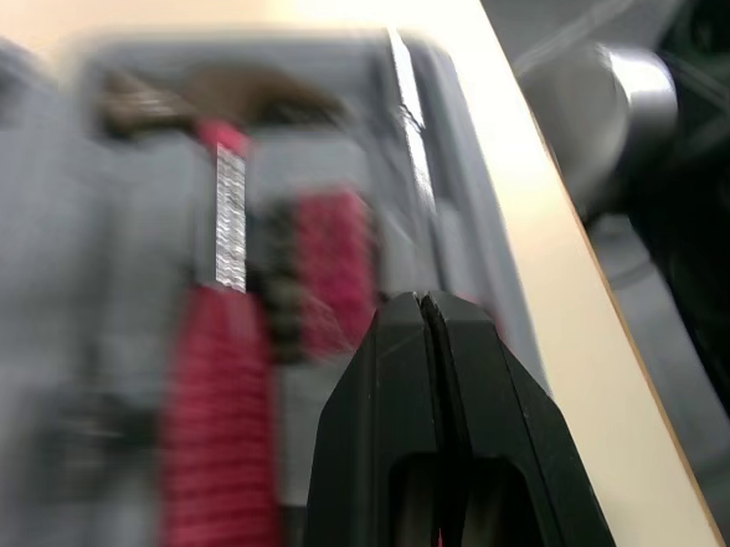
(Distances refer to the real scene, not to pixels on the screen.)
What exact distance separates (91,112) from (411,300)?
4.31 inches

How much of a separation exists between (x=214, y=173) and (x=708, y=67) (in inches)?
10.81

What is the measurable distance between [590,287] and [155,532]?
0.122 m

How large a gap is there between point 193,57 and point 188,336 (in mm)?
93

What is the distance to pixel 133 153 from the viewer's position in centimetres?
13.4

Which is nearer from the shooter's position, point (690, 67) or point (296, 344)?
point (296, 344)

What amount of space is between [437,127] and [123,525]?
0.131 m

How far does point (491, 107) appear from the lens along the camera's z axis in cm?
16.8

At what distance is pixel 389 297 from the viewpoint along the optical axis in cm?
11.7

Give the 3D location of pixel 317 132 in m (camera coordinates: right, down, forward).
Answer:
(-0.014, -0.041, 0.141)

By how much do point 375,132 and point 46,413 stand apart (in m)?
0.109

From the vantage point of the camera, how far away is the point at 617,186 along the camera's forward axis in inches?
11.00

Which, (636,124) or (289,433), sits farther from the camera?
(636,124)

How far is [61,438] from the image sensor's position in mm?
100

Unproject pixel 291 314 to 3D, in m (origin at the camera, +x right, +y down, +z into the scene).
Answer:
(-0.017, 0.010, 0.115)

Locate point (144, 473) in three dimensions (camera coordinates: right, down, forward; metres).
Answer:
(-0.045, 0.041, 0.101)

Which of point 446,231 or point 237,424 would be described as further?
point 446,231

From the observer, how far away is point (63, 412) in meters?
0.102

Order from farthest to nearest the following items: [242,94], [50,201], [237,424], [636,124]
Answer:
1. [636,124]
2. [242,94]
3. [50,201]
4. [237,424]

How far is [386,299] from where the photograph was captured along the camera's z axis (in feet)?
0.382

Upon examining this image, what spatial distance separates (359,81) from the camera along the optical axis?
6.16 inches

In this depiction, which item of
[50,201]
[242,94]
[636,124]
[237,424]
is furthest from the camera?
[636,124]

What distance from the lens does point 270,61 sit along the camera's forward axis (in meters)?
0.154
